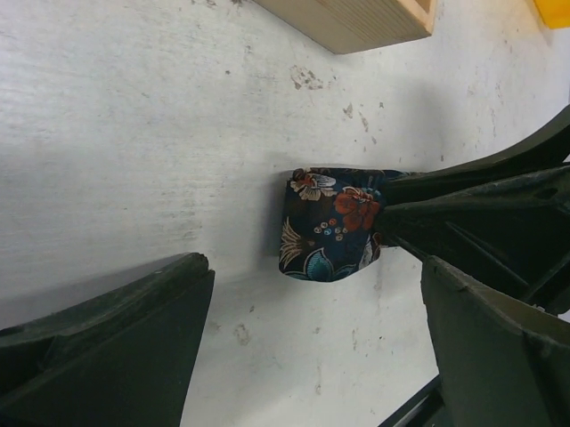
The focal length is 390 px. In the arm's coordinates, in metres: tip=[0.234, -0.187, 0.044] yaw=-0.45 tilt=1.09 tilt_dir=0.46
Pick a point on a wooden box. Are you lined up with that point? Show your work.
Wooden box: at (353, 26)
Where the gripper would land, going straight down: (282, 255)
Error right in the image: about 0.034 m
Error up in the image: about 0.098 m
Image right, in the arm's axes = (cos(yaw), sin(yaw)) = (cos(-0.45), sin(-0.45)) = (0.900, -0.435)
Image up, in the arm's axes = (-sin(yaw), cos(yaw)) = (0.435, 0.900)
Move = error right * image right + error up * image up = 0.034 * (0.900, -0.435) + 0.098 * (0.435, 0.900) = (0.073, 0.073) m
New position = tip + move = (0.234, -0.187) + (0.073, 0.073) = (0.307, -0.114) m
Length of the move = sqrt(0.073^2 + 0.073^2) = 0.103 m
Lined up (within 0.02 m)? 0.103 >= 0.02, so no
